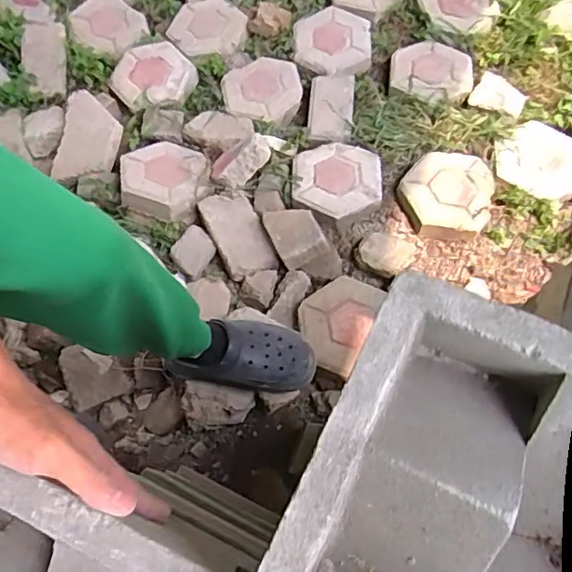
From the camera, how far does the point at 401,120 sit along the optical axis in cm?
122.8

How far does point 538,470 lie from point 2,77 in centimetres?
145.3

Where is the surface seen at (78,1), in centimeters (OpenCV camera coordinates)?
(-56.4, -77.5, 145.8)

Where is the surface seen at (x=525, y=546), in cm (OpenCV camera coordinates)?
(13.3, 14.5, 29.5)

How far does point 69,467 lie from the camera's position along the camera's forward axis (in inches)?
11.90

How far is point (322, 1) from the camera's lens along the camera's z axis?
1.38 metres

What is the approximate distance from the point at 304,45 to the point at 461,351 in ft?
4.05

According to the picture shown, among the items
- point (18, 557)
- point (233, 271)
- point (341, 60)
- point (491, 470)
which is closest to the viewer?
point (491, 470)

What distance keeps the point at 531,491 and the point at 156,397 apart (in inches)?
32.83

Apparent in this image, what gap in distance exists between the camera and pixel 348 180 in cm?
114.9

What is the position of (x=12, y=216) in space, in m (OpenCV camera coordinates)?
(-0.228, -0.058, 0.449)

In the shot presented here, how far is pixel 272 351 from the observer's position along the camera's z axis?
90.4 cm

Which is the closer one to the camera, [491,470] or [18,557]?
[491,470]

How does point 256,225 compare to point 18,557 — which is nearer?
point 18,557

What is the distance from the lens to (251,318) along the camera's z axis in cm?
100.3

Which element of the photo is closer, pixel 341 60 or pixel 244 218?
pixel 244 218

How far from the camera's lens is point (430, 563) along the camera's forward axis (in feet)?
0.90

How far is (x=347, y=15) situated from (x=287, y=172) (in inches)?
19.22

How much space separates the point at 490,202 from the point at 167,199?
0.68 meters

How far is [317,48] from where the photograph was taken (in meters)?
1.35

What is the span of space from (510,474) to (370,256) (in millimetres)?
820

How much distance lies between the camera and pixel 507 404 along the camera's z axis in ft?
1.03

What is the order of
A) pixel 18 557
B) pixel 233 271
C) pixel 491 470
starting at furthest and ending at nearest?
pixel 233 271, pixel 18 557, pixel 491 470
